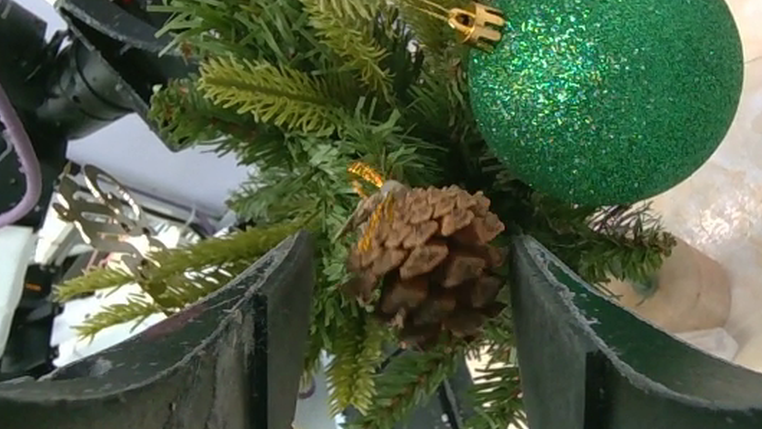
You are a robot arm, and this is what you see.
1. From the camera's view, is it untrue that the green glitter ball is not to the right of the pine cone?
Yes.
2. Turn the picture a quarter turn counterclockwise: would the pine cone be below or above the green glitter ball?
Below.
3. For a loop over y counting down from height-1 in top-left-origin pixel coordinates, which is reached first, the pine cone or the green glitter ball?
The pine cone.
